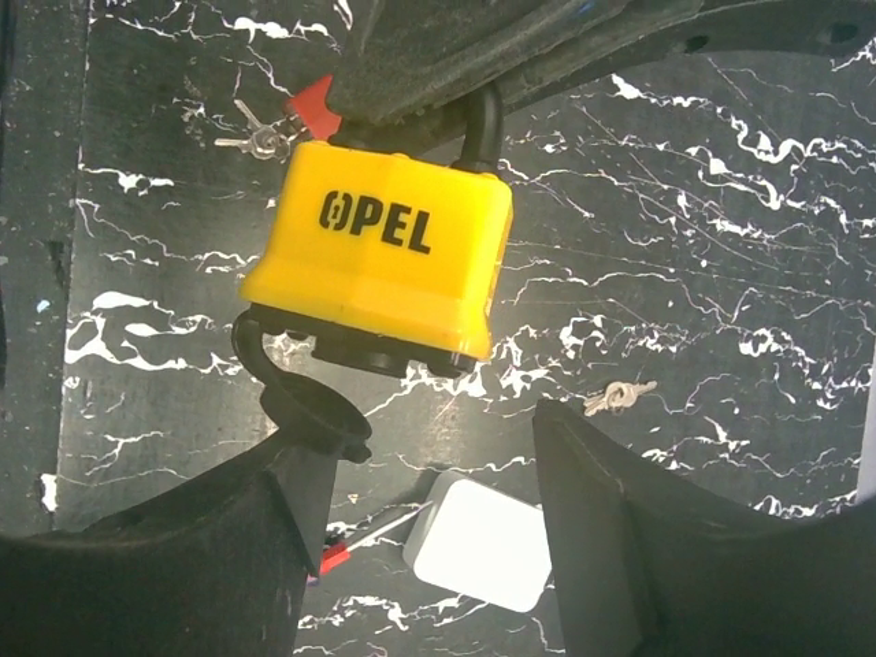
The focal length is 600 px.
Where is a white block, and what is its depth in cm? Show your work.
Location: (478, 544)
Edges: (463, 593), (505, 495)
Span in the image = √((505 − 463)² + (593 − 495)²) = 107 px
Real span ≈ 6.9 cm
Depth = focal length × real span / span in the image = 600 × 6.9 / 107 = 38.7 cm
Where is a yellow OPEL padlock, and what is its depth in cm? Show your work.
Location: (372, 277)
Edges: (277, 205), (505, 241)
Span in the image = √((505 − 277)² + (241 − 205)²) = 231 px
Real span ≈ 4.3 cm
Depth = focal length × real span / span in the image = 600 × 4.3 / 231 = 11.2 cm
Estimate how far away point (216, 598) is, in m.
0.067
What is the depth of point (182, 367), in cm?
32.9
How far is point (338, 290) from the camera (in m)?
0.106
